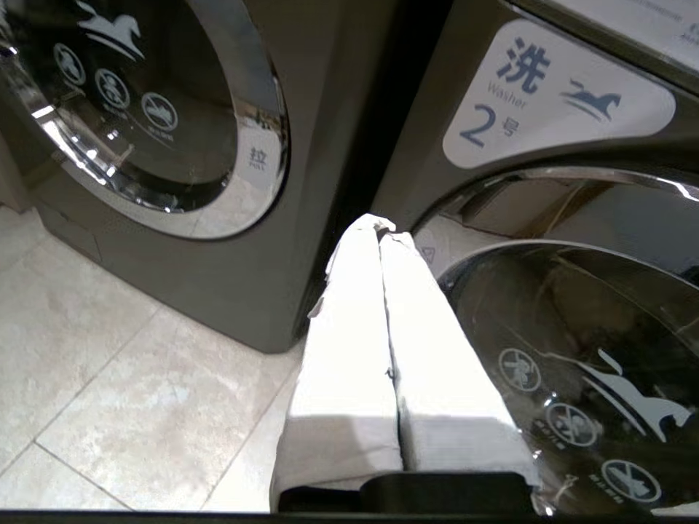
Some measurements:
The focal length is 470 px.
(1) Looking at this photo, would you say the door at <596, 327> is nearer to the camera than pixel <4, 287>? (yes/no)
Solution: yes
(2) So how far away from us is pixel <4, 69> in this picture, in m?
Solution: Around 0.730 meters.
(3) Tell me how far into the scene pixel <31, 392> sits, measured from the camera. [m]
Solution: Roughly 0.947 meters.
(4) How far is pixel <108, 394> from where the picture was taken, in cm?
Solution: 97.4 centimeters or so.
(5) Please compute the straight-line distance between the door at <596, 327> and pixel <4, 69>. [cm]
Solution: Looks like 93.1 centimeters.
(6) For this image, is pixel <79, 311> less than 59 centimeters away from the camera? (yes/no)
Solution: no
